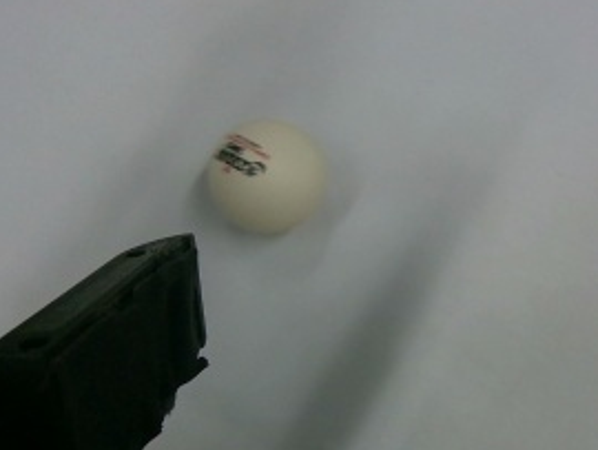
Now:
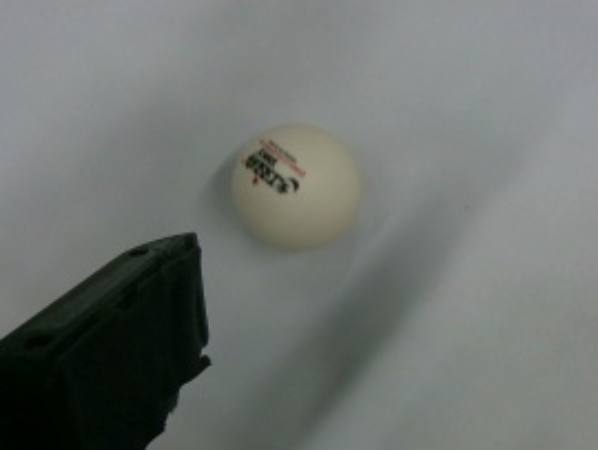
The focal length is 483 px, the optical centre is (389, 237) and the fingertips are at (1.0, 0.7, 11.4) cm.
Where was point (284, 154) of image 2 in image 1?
[250, 142]
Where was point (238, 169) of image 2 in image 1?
[211, 163]
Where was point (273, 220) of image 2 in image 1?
[243, 203]
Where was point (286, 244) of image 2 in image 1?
[258, 227]
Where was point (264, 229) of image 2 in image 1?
[236, 212]
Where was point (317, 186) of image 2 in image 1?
[282, 169]
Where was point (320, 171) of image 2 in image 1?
[284, 157]
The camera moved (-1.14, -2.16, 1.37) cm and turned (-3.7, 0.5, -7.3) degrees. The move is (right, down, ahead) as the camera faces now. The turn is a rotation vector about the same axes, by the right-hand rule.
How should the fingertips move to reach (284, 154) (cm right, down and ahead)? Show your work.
In image 1: (250, 142)
Lens distortion: small
Without the rotation = (250, 142) rotated by (3.7, -0.5, 7.3) degrees = (259, 91)
Parallax in y = 91 - 154 = -63 px
Pixels from centre = 91 - 237 = -146 px
Depth = (focal length · move down - pixels from centre · move ahead) / parallax = (483 · (-2.16) - (-146) · 1.37) / (-63) = (-1043.28 - (-200.02)) / (-63) = -843.26 / (-63) = 13.4 cm
Right of the camera = (x - centre x) · depth / focal length = (284 - 389) · 13.4 / 483 = -2.9 cm
Down from the camera = (y - centre y) · depth / focal length = (154 - 237) · 13.4 / 483 = -2.3 cm
Offset = (right, down, depth) - fingertips = (-2.9, -2.3, 13.4) - (1.0, 0.7, 11.4) = (-3.9, -3.0, 2.0) cm
If I closed now, would that point be between the fingertips? no
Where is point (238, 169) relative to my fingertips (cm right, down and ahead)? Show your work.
In image 1: (211, 163)
Lens distortion: small
Without the rotation = (211, 163) rotated by (3.7, -0.5, 7.3) degrees = (217, 108)
Parallax in y = 108 - 169 = -61 px
Pixels from centre = 108 - 237 = -129 px
Depth = (focal length · move down - pixels from centre · move ahead) / parallax = (483 · (-2.16) - (-129) · 1.37) / (-61) = (-1043.28 - (-176.73)) / (-61) = -866.55 / (-61) = 14.2 cm
Right of the camera = (x - centre x) · depth / focal length = (238 - 389) · 14.2 / 483 = -4.4 cm
Down from the camera = (y - centre y) · depth / focal length = (169 - 237) · 14.2 / 483 = -2.0 cm
Offset = (right, down, depth) - fingertips = (-4.4, -2.0, 14.2) - (1.0, 0.7, 11.4) = (-5.4, -2.7, 2.8) cm
If I closed now, would that point be between the fingertips? no
